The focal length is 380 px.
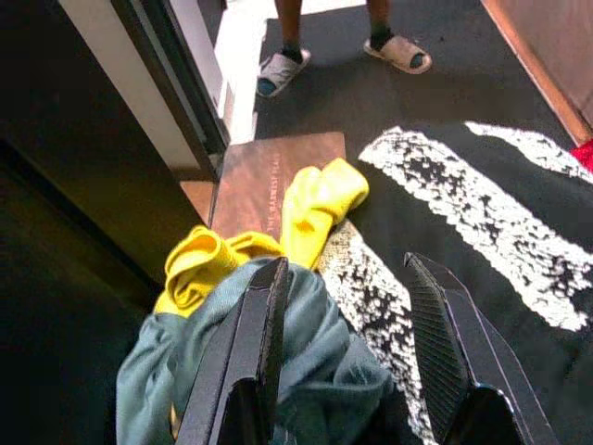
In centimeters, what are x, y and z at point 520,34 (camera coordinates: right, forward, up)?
(65.5, 113.6, 56.7)

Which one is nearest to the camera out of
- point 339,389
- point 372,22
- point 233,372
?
point 233,372

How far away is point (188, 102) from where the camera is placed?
0.949 m

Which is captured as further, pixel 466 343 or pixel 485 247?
pixel 485 247

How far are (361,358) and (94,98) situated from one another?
196mm

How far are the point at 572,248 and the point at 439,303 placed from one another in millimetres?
121

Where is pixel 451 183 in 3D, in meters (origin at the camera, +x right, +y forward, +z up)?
(0.081, 0.205, 0.022)

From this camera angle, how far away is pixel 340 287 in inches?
8.29

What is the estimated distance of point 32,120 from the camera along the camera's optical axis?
0.166 m

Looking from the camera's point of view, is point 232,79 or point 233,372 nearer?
point 233,372

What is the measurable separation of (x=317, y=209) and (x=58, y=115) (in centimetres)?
14.6

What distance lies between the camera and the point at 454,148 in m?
0.222

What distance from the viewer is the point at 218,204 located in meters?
0.984

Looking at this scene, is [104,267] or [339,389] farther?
[104,267]

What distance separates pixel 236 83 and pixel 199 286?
115.9 cm

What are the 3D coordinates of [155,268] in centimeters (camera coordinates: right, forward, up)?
(-9.8, 25.5, -3.0)

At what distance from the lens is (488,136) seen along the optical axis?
0.230 metres

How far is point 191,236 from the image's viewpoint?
21.2 cm

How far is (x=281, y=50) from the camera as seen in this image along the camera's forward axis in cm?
121.9

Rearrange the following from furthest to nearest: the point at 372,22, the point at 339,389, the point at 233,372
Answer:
the point at 372,22, the point at 339,389, the point at 233,372

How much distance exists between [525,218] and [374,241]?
0.242ft

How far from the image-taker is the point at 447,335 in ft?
0.256

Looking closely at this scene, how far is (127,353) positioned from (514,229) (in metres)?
0.203
